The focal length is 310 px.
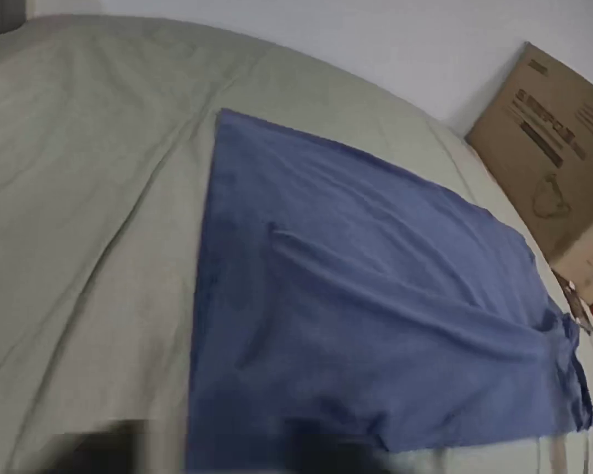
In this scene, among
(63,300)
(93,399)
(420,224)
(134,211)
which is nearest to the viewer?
(93,399)

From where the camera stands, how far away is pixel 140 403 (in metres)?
0.124

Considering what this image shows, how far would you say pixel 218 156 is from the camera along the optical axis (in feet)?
0.956

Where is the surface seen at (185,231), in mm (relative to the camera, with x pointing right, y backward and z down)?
(-78, -212, -5)

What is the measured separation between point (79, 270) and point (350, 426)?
192mm

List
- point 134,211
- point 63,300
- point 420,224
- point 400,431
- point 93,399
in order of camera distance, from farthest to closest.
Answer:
point 420,224
point 134,211
point 400,431
point 63,300
point 93,399

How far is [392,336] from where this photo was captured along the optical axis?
23.2cm

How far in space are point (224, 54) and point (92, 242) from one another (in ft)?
1.776

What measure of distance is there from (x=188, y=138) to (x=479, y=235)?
45.3 centimetres

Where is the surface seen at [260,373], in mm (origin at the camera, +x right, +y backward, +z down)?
(-18, -164, 76)

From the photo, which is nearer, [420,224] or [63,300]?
[63,300]

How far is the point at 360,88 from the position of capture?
785 mm

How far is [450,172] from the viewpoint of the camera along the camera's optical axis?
622 mm

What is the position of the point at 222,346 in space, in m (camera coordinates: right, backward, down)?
(-0.041, -0.165, 0.062)

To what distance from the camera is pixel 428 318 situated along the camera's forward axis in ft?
0.864

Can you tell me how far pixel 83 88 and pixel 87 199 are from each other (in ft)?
0.731

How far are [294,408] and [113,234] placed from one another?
161 mm

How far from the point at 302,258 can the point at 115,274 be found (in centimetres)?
13.6

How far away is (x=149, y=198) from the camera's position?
0.721 feet

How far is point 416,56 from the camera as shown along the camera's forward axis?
0.896 metres

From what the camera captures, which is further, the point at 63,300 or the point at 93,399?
the point at 63,300

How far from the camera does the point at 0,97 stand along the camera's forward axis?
0.802 ft

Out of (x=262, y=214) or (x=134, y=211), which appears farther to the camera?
(x=262, y=214)
